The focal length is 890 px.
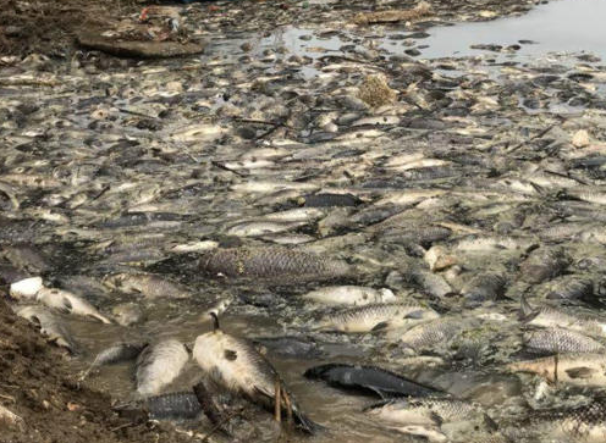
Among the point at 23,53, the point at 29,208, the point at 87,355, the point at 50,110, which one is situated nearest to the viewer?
the point at 87,355

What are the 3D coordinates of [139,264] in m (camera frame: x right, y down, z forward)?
(-1.05, 0.27, 5.77)

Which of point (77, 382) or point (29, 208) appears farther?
point (29, 208)

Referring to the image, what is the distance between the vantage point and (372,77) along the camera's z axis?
416 inches

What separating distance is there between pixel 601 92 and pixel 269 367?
7.89 meters

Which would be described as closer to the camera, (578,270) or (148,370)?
(148,370)

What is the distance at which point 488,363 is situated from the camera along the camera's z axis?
4.37 meters

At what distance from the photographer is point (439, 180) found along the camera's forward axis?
7224 millimetres

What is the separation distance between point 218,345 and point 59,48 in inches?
435

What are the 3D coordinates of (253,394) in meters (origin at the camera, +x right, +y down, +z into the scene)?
(-0.22, 0.77, 3.98)

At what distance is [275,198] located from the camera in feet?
22.9

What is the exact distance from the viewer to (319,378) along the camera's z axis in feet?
14.0

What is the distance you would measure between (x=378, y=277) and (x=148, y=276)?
1.40m

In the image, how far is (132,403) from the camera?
3994 millimetres

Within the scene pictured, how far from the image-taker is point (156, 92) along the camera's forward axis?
444 inches

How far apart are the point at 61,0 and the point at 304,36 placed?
183 inches

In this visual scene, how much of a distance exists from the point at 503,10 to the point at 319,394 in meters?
17.3

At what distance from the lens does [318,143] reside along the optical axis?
867cm

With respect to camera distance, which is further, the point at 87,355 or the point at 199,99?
the point at 199,99

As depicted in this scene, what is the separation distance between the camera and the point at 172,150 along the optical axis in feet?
27.9

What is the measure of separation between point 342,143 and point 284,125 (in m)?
0.99

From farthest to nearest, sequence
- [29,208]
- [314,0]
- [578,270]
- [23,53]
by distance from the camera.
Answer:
[314,0], [23,53], [29,208], [578,270]

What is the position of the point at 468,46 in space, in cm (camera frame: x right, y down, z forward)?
(275, -290, 1458)
